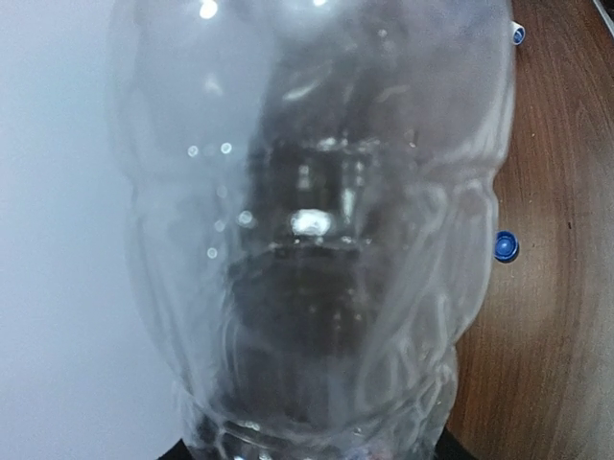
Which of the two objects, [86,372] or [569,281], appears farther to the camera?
[86,372]

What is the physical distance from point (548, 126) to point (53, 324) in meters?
0.760

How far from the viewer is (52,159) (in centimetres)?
39.9

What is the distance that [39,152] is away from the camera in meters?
0.383

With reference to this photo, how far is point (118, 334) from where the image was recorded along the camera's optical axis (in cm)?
47.8

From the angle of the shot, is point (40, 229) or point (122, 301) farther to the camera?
point (122, 301)

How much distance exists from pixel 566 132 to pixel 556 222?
112 mm

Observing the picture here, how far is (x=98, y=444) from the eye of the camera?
41.2 centimetres

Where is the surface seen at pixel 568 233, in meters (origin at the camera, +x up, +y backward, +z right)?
(0.007, -0.267, 0.265)

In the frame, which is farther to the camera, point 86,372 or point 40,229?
point 86,372

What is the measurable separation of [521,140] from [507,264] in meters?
0.152

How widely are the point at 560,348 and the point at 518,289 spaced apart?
0.257ft

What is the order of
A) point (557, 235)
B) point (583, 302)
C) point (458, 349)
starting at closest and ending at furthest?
1. point (583, 302)
2. point (557, 235)
3. point (458, 349)

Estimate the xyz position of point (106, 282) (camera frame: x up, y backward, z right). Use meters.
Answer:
(-0.072, -0.471, -0.356)

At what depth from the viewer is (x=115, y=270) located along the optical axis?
48.3 centimetres

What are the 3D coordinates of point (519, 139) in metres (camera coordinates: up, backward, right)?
(0.121, -0.322, 0.246)

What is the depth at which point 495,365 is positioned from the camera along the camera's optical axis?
0.934ft

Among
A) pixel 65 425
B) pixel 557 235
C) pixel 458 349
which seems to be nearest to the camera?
pixel 557 235

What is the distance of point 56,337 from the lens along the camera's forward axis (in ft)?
1.290

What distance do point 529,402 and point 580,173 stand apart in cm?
24.9

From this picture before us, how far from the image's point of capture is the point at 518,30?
1.022 ft

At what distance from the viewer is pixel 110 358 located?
462 mm

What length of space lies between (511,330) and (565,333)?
5.9 centimetres
